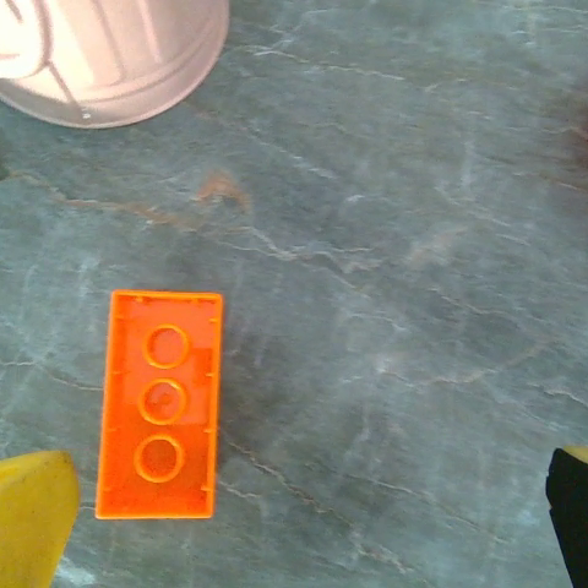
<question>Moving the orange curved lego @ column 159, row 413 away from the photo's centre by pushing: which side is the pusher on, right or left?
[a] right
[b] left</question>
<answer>a</answer>
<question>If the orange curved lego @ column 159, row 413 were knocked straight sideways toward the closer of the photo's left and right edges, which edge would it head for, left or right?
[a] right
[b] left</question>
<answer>b</answer>
